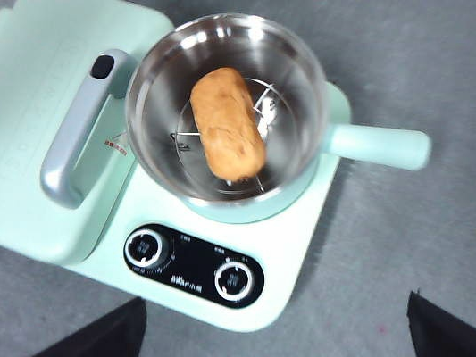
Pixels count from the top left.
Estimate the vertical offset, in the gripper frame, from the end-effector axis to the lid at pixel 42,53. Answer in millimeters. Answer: Up: 75 millimeters.
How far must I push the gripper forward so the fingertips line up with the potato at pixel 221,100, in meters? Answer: 0.214 meters.
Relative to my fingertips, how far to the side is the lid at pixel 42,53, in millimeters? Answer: Left: 219 millimeters.
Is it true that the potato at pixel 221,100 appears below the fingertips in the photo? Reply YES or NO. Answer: NO.
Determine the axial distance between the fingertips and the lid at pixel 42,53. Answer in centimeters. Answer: 30.2 centimeters.
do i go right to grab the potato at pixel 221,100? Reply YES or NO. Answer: NO.
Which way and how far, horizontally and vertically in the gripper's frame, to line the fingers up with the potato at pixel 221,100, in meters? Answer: Left: 0.043 meters, up: 0.041 meters.
